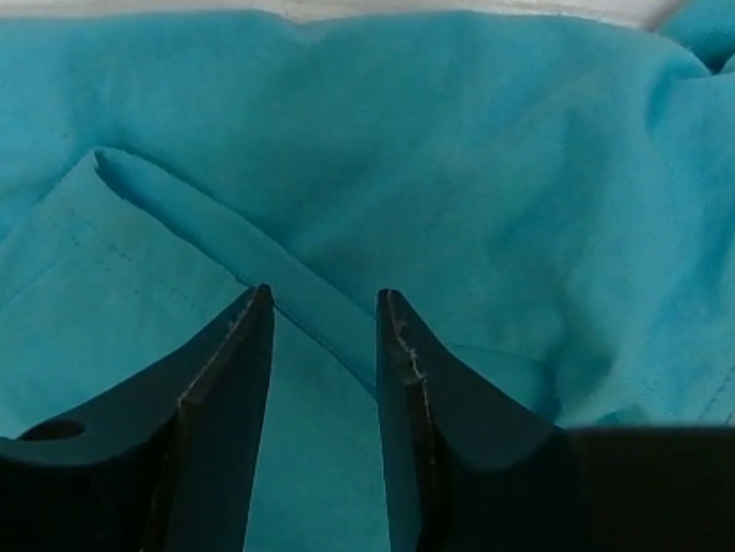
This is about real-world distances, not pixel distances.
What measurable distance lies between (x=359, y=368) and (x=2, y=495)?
130 mm

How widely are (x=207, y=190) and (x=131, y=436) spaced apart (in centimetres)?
9.8

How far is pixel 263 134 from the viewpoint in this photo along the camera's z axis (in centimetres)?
15.8

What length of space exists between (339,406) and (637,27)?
112 mm

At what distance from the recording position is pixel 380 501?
178mm

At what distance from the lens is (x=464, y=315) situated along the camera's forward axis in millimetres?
164

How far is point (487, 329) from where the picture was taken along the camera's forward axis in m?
0.163

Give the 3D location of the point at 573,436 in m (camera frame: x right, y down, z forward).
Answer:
(0.011, 0.009, 0.039)

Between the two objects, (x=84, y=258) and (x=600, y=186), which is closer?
(x=600, y=186)

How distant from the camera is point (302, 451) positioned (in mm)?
175

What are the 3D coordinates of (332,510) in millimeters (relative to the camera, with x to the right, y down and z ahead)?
(-9, 58, 178)

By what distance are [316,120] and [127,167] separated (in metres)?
0.045

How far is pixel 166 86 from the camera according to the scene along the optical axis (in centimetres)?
15.5

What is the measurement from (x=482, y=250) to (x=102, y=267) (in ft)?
0.292

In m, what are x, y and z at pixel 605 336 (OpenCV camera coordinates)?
(0.048, 0.012, 0.144)

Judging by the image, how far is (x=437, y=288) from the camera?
16.4 centimetres

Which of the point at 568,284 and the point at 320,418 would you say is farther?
the point at 320,418

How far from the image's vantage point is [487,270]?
0.524 ft

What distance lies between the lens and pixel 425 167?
15.7 centimetres

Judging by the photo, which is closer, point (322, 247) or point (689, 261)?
point (689, 261)

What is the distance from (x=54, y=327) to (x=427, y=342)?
10.1 cm
